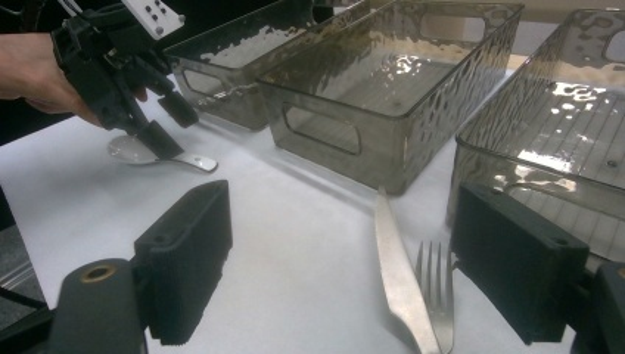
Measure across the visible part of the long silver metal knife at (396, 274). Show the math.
Physical span ≈ 2.0 cm
Opposite edges: (381, 280), (412, 269)
Span in pixels = √((412 - 381)² + (280 - 269)²) = 33 px
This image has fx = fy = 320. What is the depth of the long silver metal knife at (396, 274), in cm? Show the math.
Distance = focal length · physical span / span in pixels = 320 · 2.0 / 33 = 19.4 cm
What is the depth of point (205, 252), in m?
0.077
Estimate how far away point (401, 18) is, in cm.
43.0
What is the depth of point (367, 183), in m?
0.272
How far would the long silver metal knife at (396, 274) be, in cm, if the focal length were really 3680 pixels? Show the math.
Distance = focal length · physical span / span in pixels = 3680 · 2.0 / 33 = 223.0 cm
